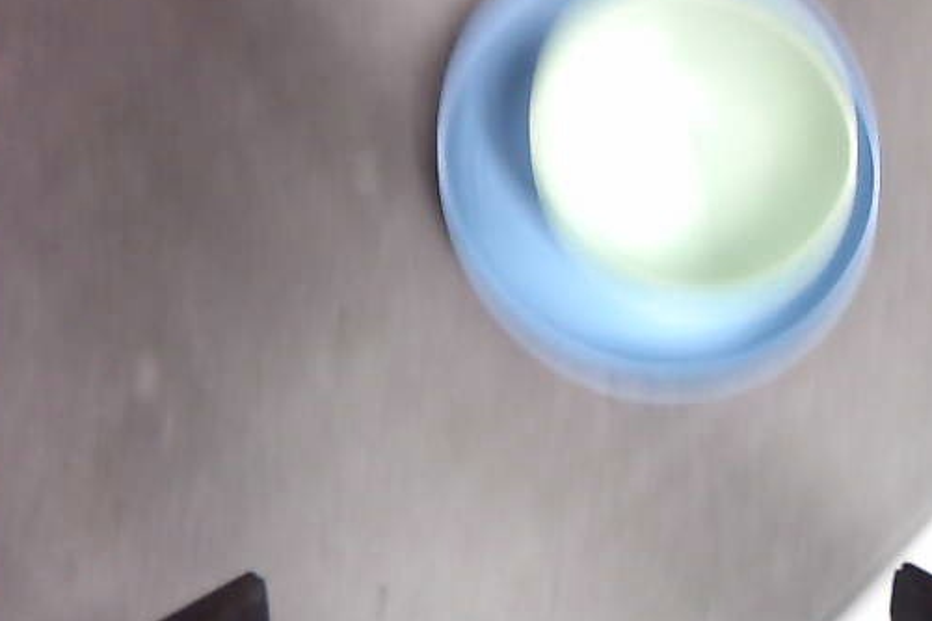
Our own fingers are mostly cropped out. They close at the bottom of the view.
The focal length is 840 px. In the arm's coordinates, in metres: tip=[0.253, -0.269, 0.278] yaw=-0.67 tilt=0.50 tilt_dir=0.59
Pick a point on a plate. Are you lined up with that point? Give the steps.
Plate: pixel (514, 259)
Where the gripper would land: (494, 520)
Offset right in the image ≈ 0.007 m
Offset up in the image ≈ 0.115 m
Image right, in the arm's axes = (cos(yaw), sin(yaw)) = (cos(-0.67), sin(-0.67)) = (0.784, -0.621)
Image up, in the arm's axes = (-sin(yaw), cos(yaw)) = (0.621, 0.784)
Move = offset right × image right + offset up × image up = 0.007 × (0.784, -0.621) + 0.115 × (0.621, 0.784) = (0.077, 0.086) m
Goal = tip + move = (0.253, -0.269) + (0.077, 0.086) = (0.330, -0.183) m
Distance to move = √(0.077² + 0.086²) = 0.115 m
Lined up (within 0.02 m)? 0.115 ≥ 0.02, so no
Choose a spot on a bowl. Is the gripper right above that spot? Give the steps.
Bowl: pixel (694, 134)
Where the gripper would land: (494, 520)
Offset right in the image ≈ 0.090 m
Offset up in the image ≈ 0.177 m
Image right, in the arm's axes = (cos(yaw), sin(yaw)) = (cos(-0.67), sin(-0.67)) = (0.784, -0.621)
Image up, in the arm's axes = (-sin(yaw), cos(yaw)) = (0.621, 0.784)
Move = offset right × image right + offset up × image up = 0.090 × (0.784, -0.621) + 0.177 × (0.621, 0.784) = (0.180, 0.083) m
Goal = tip + move = (0.253, -0.269) + (0.180, 0.083) = (0.433, -0.186) m
Distance to move = √(0.180² + 0.083²) = 0.198 m
Lined up (within 0.02 m)? 0.198 ≥ 0.02, so no
